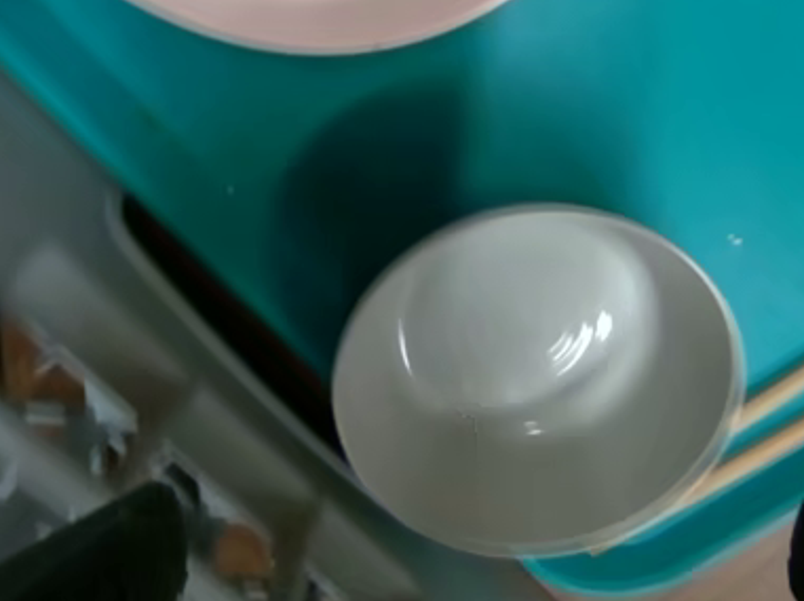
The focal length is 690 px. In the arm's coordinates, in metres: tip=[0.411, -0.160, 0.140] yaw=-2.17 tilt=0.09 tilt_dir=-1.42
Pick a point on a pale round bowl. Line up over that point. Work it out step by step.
Pale round bowl: at (539, 367)
Going straight down, the gripper lands at: (460, 215)
Error right in the picture ~ 0.028 m
Error up in the picture ~ -0.057 m
Picture right, in the arm's axes = (cos(yaw), sin(yaw)) = (cos(-2.17), sin(-2.17)) = (-0.564, -0.826)
Picture up, in the arm's axes = (-sin(yaw), cos(yaw)) = (0.826, -0.564)
Move = error right * picture right + error up * picture up = 0.028 * (-0.564, -0.826) + (-0.057) * (0.826, -0.564) = (-0.063, 0.009) m
Target = tip + move = (0.411, -0.160) + (-0.063, 0.009) = (0.348, -0.151) m
Length of the move = sqrt((-0.063)**2 + 0.009**2) = 0.064 m
Lined up already (within 0.02 m)? 0.064 >= 0.02, so no
